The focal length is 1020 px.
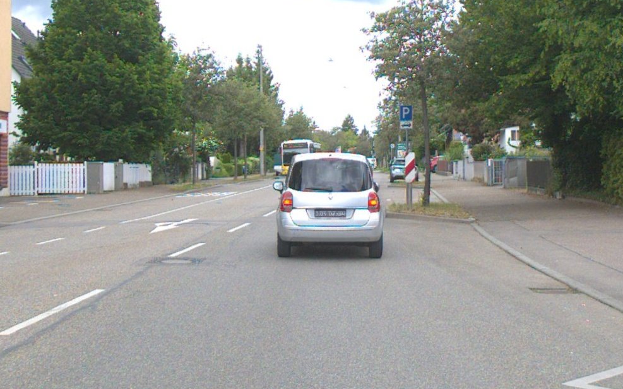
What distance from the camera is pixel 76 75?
4626 centimetres

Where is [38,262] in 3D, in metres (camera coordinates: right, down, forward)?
(-4.25, 1.00, 16.02)

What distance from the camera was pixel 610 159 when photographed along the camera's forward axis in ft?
85.7

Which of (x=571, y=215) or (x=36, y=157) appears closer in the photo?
(x=571, y=215)

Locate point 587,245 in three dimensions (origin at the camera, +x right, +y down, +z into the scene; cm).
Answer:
(469, 82, 1724)

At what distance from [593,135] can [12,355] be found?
22.5 meters

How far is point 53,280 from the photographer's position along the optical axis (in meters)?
13.5

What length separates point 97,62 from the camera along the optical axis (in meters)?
46.6

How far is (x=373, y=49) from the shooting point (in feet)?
89.4

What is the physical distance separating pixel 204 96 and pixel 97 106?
7.77 m

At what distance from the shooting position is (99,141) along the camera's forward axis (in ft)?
159

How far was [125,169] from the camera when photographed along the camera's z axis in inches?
1920

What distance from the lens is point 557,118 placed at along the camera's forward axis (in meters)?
30.9

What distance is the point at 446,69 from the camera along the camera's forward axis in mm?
26384

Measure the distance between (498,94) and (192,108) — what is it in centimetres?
2692

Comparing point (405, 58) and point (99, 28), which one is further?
point (99, 28)

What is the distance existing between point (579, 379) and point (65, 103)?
41.7 meters

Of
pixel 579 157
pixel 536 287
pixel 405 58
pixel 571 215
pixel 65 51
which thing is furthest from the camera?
pixel 65 51

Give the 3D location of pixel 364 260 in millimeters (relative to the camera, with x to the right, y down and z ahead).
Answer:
(810, 959, 15527)

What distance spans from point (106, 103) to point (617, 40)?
30.1 m

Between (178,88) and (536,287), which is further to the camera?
(178,88)

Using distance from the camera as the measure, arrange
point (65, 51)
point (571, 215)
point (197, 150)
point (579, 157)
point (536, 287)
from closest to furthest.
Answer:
point (536, 287)
point (571, 215)
point (579, 157)
point (65, 51)
point (197, 150)

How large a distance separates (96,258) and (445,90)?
1419 cm
